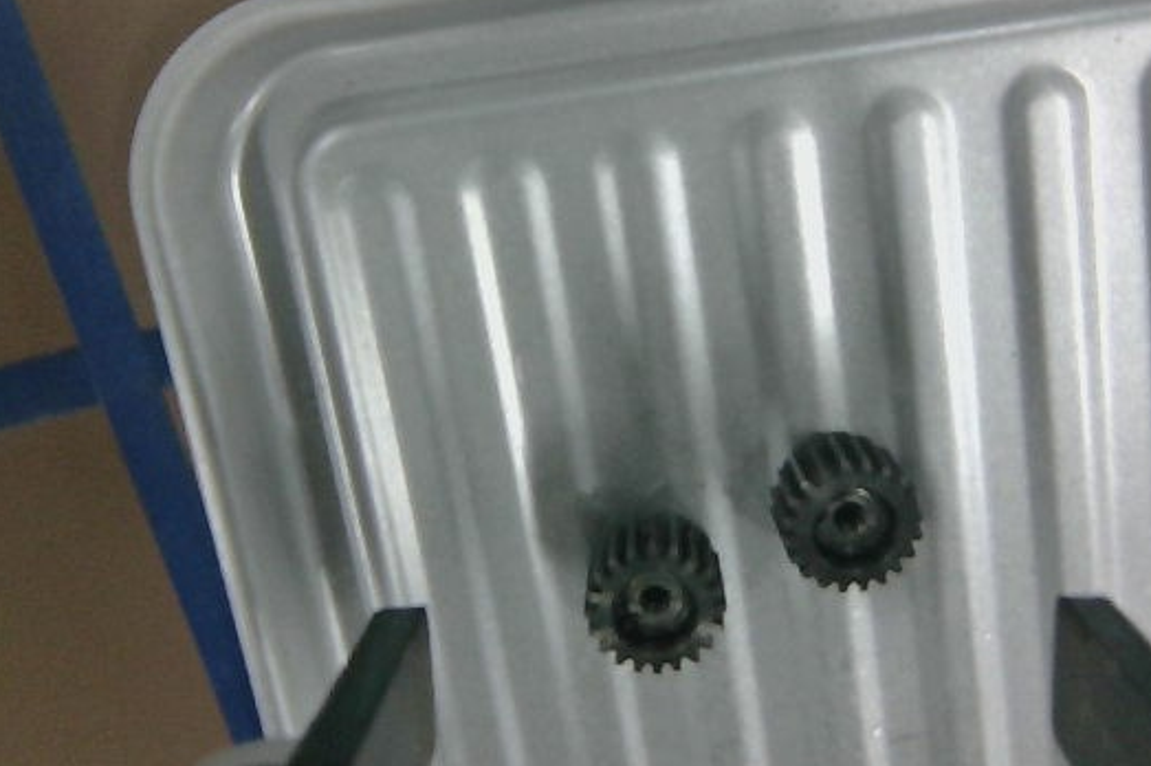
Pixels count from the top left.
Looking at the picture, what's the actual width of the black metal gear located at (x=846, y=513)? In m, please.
0.020 meters
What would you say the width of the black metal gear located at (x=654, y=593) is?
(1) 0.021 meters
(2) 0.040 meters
1
